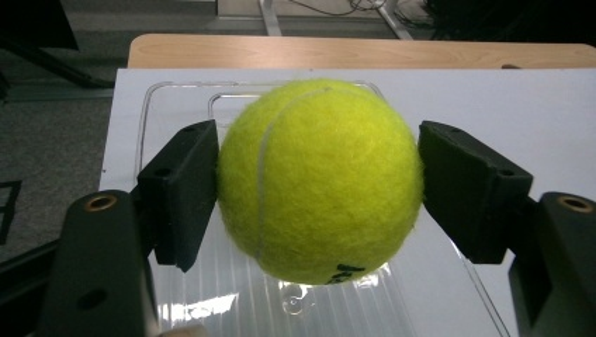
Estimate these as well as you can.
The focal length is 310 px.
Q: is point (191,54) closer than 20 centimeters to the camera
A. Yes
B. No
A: B. No
